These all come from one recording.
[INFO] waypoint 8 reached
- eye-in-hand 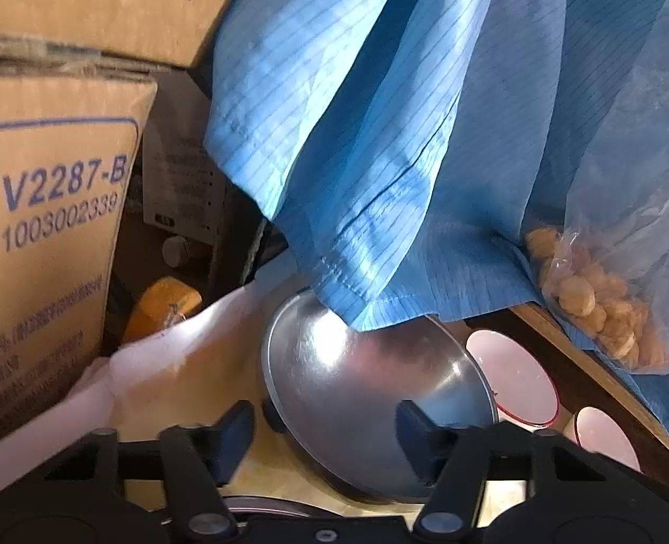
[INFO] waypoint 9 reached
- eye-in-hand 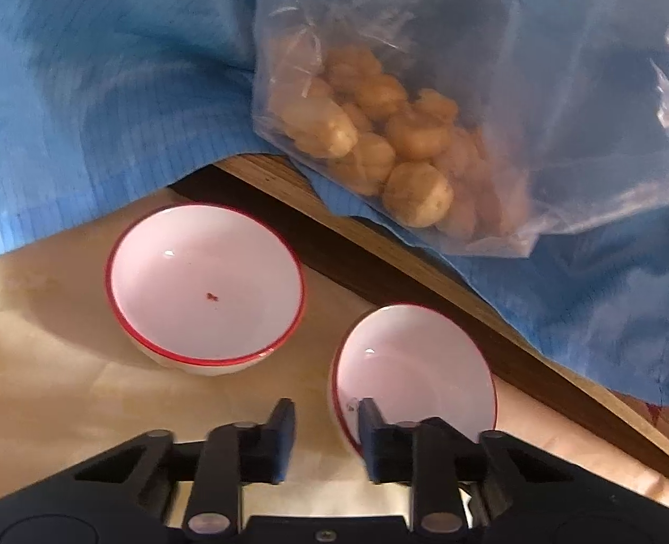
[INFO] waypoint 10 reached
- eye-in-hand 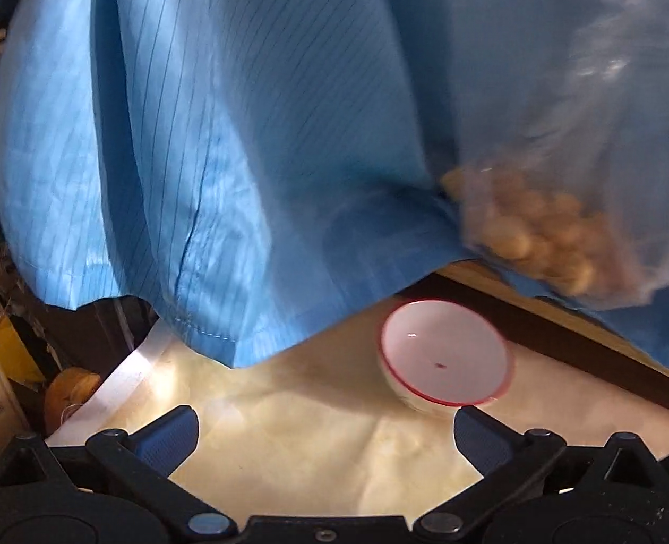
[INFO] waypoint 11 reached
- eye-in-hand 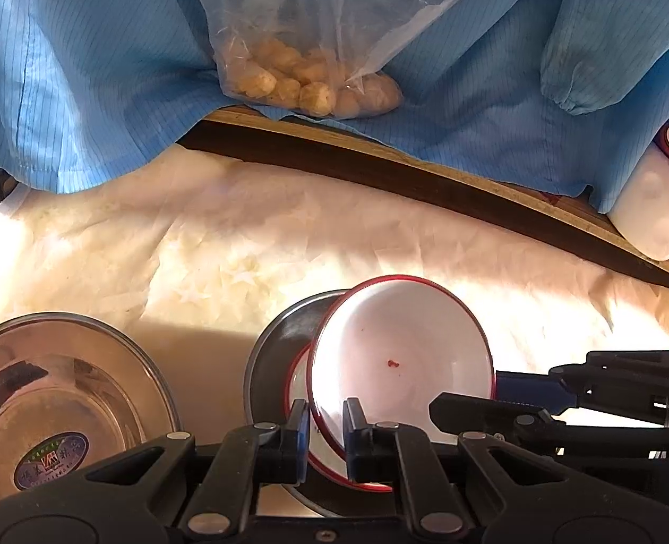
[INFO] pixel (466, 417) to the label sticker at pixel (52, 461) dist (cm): 20.0
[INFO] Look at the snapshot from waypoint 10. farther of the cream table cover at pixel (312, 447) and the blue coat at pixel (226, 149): cream table cover
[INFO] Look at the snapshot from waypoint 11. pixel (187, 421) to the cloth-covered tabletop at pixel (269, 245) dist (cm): 14.7
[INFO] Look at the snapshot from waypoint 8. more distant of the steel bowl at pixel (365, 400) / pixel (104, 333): steel bowl at pixel (365, 400)
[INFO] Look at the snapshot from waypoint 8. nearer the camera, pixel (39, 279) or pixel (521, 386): pixel (39, 279)
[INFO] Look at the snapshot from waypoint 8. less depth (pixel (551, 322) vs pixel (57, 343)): pixel (57, 343)
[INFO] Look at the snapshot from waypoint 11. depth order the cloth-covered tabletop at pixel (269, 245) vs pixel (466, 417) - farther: cloth-covered tabletop at pixel (269, 245)
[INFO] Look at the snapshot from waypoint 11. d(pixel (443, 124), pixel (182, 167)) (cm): 24.0
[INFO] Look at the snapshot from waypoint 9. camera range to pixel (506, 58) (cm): 10.2
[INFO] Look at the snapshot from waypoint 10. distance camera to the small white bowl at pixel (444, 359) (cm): 25.6
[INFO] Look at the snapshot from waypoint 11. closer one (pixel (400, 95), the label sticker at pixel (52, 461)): label sticker at pixel (52, 461)
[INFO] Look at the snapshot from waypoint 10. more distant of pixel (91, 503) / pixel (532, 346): pixel (532, 346)
